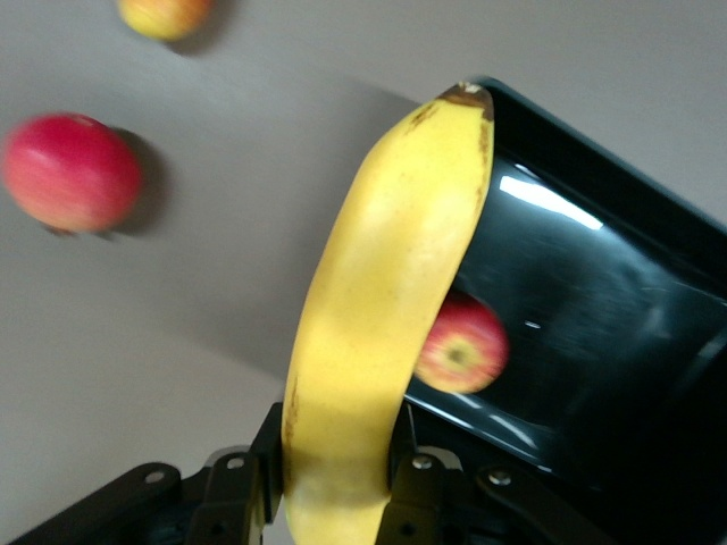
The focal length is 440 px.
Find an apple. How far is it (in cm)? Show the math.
Position in the image: (466, 351)
Edge pixels: (447, 391), (487, 306)
Size in the image = sqrt((487 - 447)^2 + (391 - 306)^2) = 94 px
Actual size ≈ 6.7 cm
Distance = focal length * actual size / size in the image = 440 * 6.7 / 94 = 31.4 cm
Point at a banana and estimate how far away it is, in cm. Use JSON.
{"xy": [410, 212], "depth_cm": 10.9}
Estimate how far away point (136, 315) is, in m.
0.38
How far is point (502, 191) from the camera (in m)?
0.34
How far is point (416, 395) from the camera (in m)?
0.39
